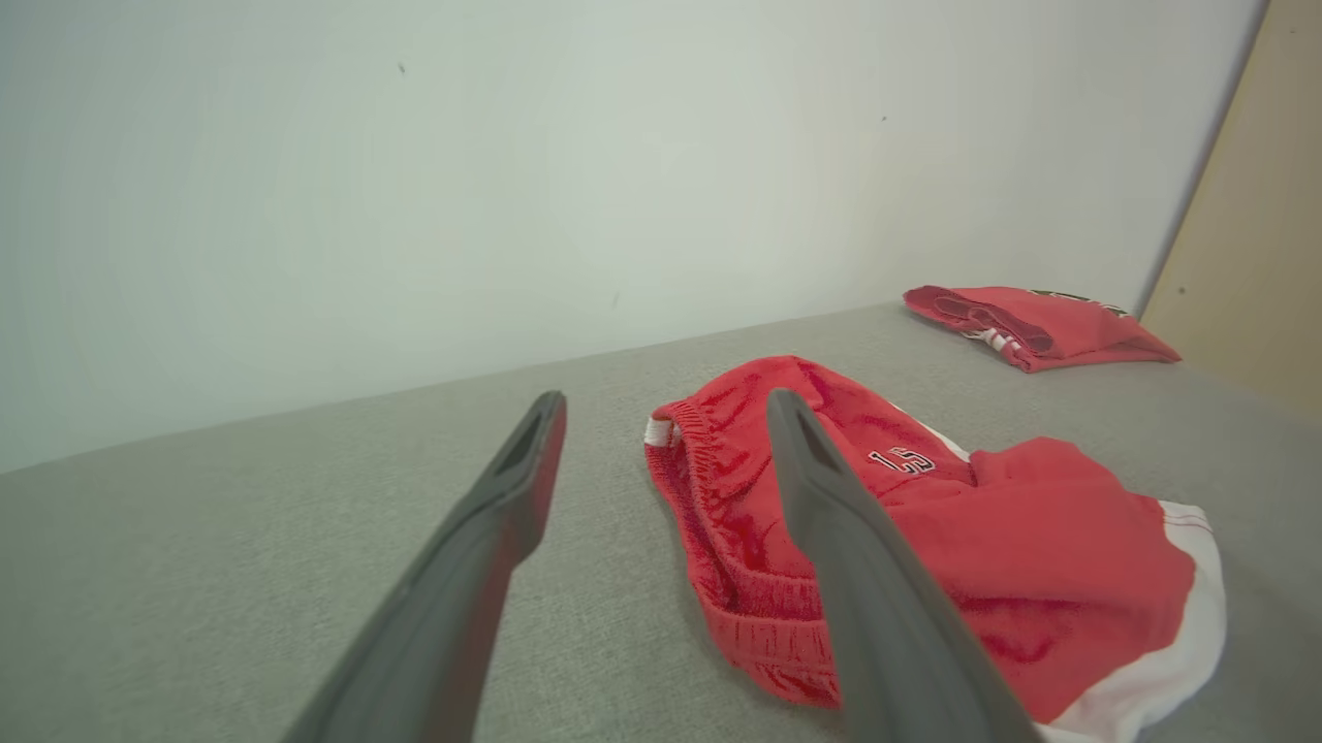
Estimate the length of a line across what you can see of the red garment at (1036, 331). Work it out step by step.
Physical size ≈ 21.8 cm
Endpoints: (935, 320), (1169, 347)
Apparent size = √((1169 − 935)² + (347 − 320)²) = 236 px
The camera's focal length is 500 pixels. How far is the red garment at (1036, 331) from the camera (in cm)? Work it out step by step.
Depth = focal length × physical size / apparent size = 500 × 21.8 / 236 = 46.2 cm
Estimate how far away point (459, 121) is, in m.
0.478
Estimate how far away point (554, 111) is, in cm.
50.7
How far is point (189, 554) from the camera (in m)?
0.249
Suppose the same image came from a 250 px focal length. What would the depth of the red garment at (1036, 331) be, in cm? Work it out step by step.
Depth = focal length × physical size / apparent size = 250 × 21.8 / 236 = 23.1 cm
